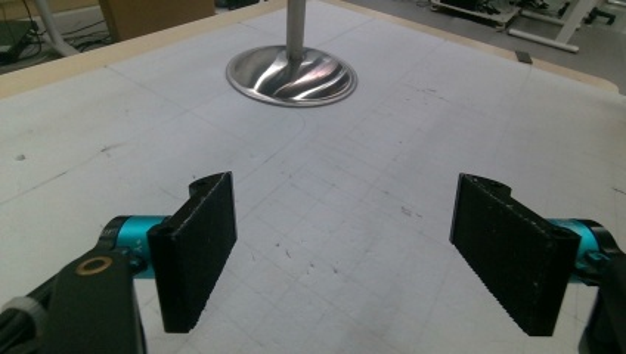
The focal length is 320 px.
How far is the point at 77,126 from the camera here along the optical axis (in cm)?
26.6

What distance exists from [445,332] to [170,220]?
0.161 meters

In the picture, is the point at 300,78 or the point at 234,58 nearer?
the point at 300,78

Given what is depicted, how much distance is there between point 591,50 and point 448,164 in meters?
3.363

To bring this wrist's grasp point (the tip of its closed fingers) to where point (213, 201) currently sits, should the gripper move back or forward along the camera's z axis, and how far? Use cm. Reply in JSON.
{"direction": "back", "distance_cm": 2.3}

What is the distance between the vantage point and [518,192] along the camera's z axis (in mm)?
261

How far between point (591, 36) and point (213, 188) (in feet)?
13.248

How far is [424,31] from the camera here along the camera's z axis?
0.544 metres

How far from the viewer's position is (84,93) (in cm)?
30.2

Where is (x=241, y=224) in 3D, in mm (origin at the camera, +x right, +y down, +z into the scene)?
(-47, 31, 210)

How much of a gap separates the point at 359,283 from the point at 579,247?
0.427 feet

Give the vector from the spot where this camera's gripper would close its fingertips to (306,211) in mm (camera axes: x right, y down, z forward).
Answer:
(-14, 17, 110)

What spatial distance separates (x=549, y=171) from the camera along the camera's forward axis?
28.5cm

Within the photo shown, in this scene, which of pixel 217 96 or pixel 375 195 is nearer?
pixel 375 195

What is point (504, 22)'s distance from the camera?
107.76 inches

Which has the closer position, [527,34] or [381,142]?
[381,142]

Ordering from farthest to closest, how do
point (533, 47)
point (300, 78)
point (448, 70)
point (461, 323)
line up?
point (533, 47) → point (448, 70) → point (300, 78) → point (461, 323)

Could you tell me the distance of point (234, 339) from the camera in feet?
0.522

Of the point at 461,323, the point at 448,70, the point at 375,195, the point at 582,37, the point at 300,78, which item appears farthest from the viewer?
the point at 582,37

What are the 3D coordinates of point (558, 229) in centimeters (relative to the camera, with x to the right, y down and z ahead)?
(5.2, 1.1, 6.7)

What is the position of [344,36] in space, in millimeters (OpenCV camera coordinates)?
(47, -210, 476)

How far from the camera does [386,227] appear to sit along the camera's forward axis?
22.0 cm

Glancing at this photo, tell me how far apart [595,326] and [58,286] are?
101mm

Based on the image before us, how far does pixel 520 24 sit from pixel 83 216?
368.2 cm

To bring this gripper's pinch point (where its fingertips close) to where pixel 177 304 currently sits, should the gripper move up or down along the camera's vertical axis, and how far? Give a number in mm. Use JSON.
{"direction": "down", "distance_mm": 21}

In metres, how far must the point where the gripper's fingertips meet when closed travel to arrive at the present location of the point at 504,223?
0.051

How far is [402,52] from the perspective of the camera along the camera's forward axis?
0.451 metres
